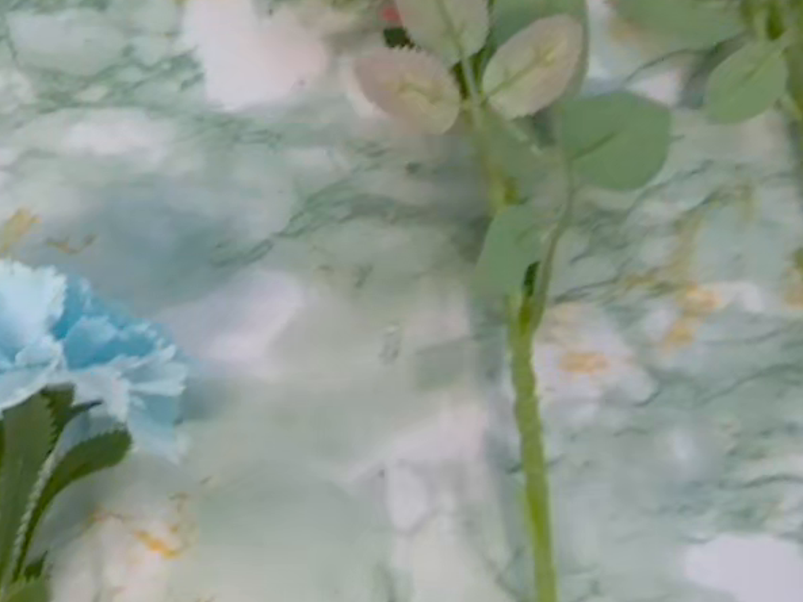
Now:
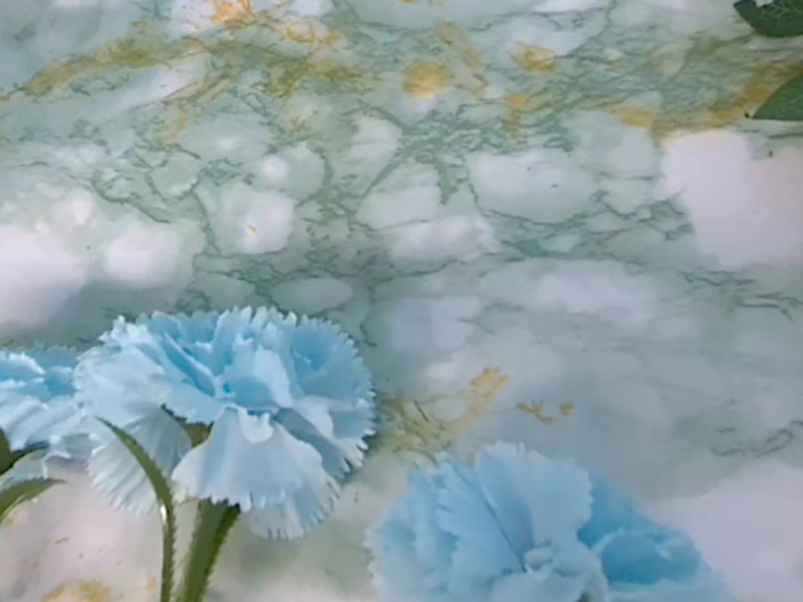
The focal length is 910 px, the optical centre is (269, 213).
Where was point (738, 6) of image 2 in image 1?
out of view
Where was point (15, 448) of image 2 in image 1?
out of view
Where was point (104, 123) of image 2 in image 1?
out of view
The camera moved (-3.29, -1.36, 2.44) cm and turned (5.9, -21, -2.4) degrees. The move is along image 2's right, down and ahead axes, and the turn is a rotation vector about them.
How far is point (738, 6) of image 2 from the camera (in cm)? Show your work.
Match in image 1: out of view, so can't triangulate
Depth ≈ 28.4 cm
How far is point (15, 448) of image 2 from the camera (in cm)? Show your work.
Match in image 1: out of view, so can't triangulate
Depth ≈ 23.7 cm
